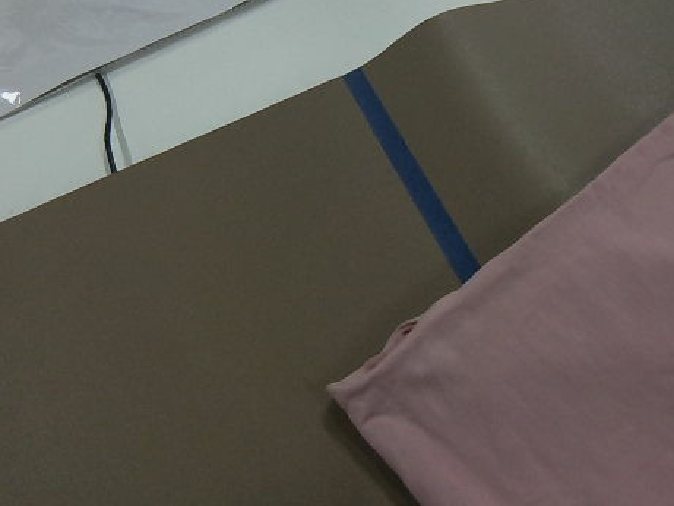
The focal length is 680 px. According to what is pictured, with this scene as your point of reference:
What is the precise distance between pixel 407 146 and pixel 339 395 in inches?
4.51

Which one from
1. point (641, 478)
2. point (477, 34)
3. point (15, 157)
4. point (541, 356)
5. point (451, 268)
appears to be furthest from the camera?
point (15, 157)

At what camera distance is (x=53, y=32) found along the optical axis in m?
0.53

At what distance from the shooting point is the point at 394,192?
0.29 m

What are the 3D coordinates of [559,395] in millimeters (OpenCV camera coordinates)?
(80, 51, 243)

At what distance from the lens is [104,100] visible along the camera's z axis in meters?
0.49

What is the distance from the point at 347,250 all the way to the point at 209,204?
0.07 metres

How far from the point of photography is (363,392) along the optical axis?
0.26 m

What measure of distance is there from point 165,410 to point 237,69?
0.939ft

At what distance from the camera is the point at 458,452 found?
242mm

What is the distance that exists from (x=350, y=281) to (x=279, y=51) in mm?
261

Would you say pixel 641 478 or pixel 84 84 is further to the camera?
pixel 84 84

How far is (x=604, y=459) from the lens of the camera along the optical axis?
23.1cm

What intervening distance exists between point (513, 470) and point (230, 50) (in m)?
0.37

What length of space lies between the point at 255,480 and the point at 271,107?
0.558 feet

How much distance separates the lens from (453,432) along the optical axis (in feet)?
0.81

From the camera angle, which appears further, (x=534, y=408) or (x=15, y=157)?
(x=15, y=157)

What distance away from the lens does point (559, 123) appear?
29.4cm

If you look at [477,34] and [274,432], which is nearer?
[274,432]

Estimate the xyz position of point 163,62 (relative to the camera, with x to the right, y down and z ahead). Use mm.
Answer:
(-127, -140, 499)

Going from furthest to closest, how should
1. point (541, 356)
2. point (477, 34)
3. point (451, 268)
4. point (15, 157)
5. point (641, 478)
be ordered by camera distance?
point (15, 157)
point (477, 34)
point (451, 268)
point (541, 356)
point (641, 478)

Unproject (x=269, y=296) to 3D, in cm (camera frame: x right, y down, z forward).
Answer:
(-2.8, 1.8, 28.4)

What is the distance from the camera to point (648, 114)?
0.29 meters
